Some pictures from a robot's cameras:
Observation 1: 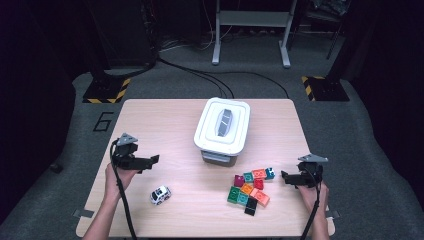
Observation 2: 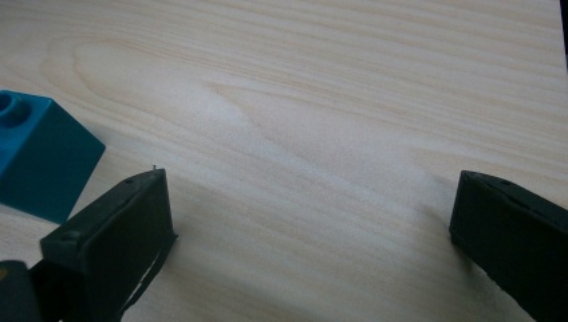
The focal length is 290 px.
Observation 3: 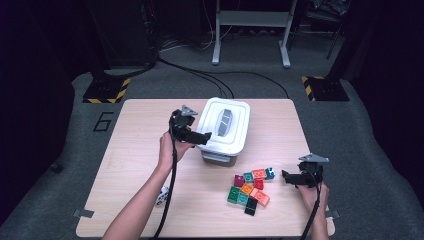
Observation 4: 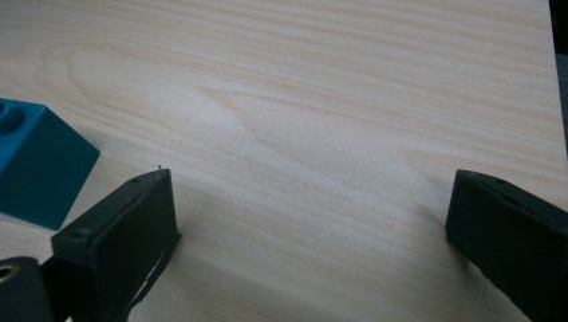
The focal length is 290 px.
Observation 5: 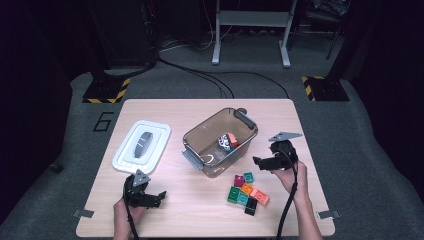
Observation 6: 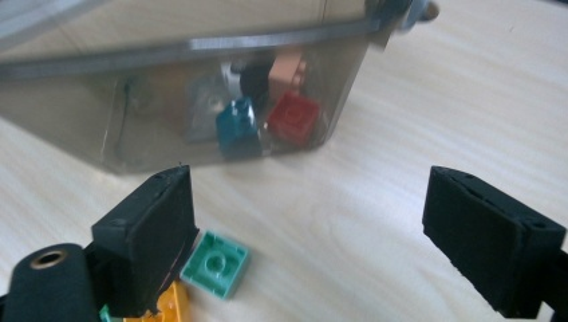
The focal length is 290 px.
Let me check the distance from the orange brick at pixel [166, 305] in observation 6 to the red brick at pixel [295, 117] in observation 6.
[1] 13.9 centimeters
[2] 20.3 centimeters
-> [1]
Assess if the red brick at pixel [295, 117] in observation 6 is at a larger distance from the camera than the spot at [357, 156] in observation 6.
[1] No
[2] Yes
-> [1]
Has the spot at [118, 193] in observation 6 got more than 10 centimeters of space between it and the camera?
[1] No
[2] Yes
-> [2]
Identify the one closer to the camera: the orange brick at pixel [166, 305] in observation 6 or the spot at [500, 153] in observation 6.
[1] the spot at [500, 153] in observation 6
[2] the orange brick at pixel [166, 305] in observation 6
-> [2]
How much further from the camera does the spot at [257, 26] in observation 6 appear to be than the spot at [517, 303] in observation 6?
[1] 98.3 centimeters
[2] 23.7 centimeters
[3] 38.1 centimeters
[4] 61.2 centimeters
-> [2]
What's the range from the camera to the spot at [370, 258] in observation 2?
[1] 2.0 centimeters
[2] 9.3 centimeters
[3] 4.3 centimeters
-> [2]
